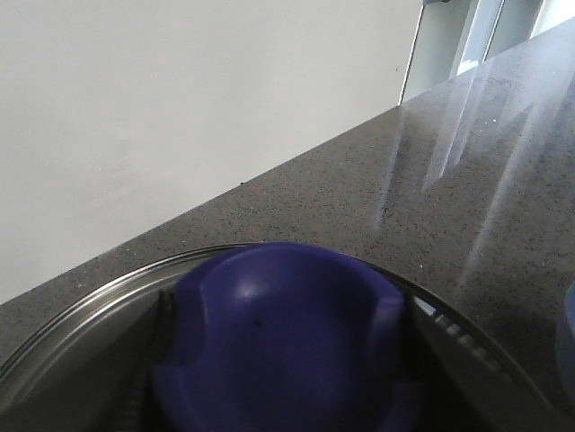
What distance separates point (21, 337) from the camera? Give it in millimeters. Roughly 313 millimeters.
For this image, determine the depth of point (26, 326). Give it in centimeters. Roughly 32.1 centimeters.
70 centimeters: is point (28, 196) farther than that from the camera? No.
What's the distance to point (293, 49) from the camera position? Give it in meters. Roughly 0.460 meters.
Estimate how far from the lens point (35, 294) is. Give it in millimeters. Roughly 344 millimeters.
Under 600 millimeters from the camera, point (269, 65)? Yes.
